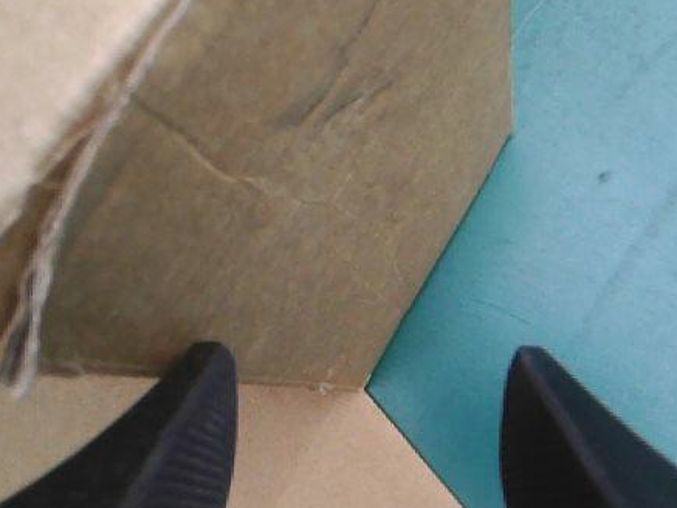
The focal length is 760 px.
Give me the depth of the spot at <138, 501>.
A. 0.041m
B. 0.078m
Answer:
B.
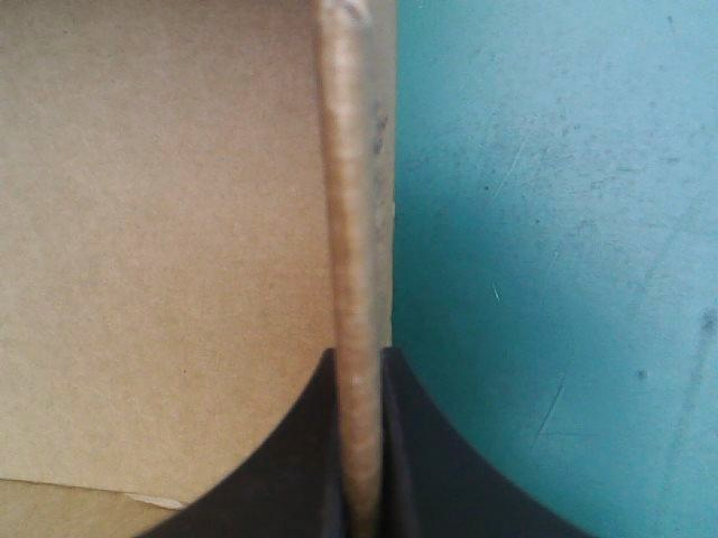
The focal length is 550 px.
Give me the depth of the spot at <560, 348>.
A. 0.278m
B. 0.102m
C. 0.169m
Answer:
A.
